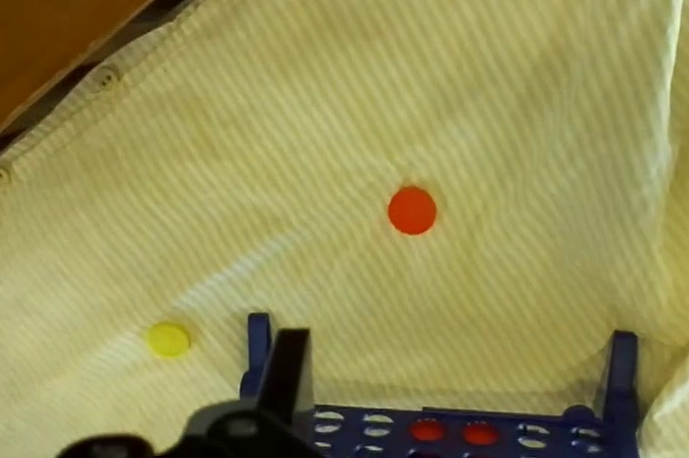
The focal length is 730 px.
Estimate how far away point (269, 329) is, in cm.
54.2
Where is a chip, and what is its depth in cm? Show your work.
Location: (411, 210)
Edge pixels: (395, 194), (429, 228)
Size in pixels = sqrt((429 - 395)**2 + (228 - 194)**2) = 48 px
Actual size ~ 3.3 cm
Distance from the camera = focal length * actual size / size in pixels = 730 * 3.3 / 48 = 50.2 cm
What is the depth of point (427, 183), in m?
0.480
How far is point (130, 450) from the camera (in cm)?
10.8
